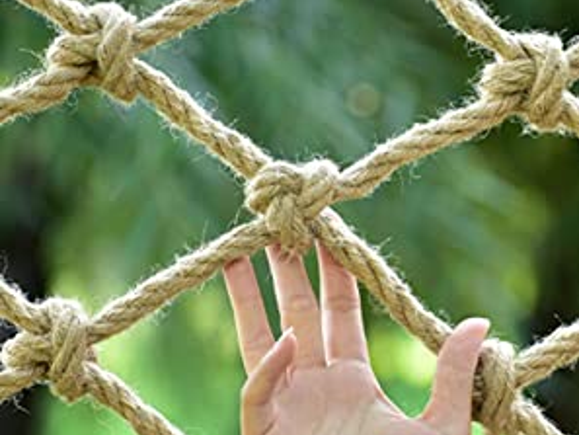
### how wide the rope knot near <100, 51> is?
Approximately 0.04 m.

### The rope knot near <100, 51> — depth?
Approximately 1.23 m.

